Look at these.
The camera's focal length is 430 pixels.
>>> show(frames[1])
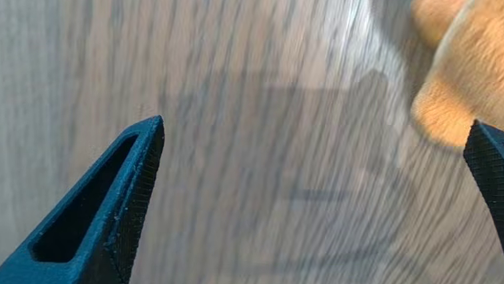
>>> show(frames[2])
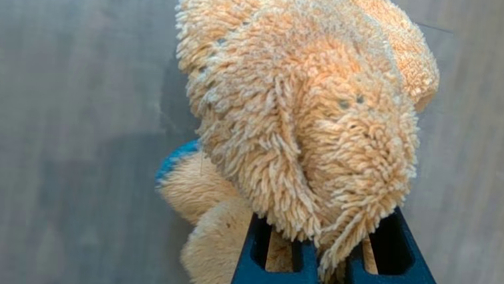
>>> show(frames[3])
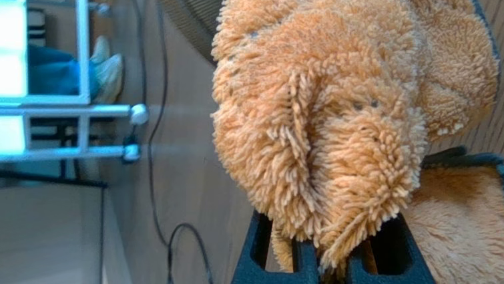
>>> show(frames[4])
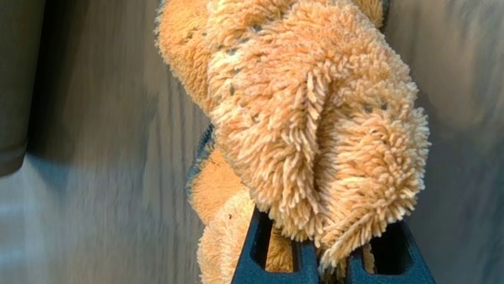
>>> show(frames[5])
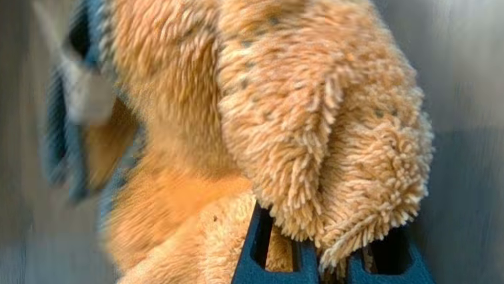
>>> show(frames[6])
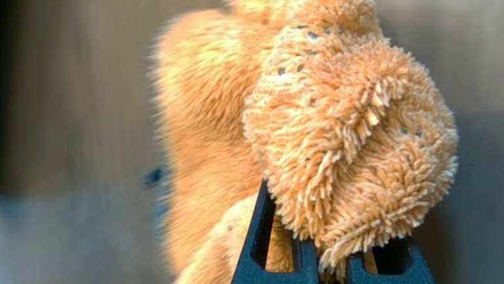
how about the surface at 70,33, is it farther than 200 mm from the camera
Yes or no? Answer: Yes
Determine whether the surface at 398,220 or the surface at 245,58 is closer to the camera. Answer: The surface at 398,220
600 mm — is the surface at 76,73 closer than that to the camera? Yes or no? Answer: Yes
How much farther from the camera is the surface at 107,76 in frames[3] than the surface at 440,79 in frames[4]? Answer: 1397 mm
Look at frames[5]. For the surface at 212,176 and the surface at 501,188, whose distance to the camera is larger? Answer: The surface at 212,176
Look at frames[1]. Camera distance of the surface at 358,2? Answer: About 174 mm
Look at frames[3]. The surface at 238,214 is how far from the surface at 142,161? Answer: About 654 mm
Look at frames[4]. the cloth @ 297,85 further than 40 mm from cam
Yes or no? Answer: Yes
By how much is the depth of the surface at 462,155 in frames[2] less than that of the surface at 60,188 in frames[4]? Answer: 197 mm
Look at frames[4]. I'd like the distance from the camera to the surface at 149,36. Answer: About 239 mm
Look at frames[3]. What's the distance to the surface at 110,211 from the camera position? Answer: About 1800 mm
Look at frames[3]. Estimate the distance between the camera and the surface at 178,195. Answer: About 943 mm
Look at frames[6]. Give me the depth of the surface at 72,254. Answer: About 314 mm
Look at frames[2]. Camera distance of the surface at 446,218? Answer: About 185 mm
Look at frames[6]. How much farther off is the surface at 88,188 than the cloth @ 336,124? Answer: About 190 mm
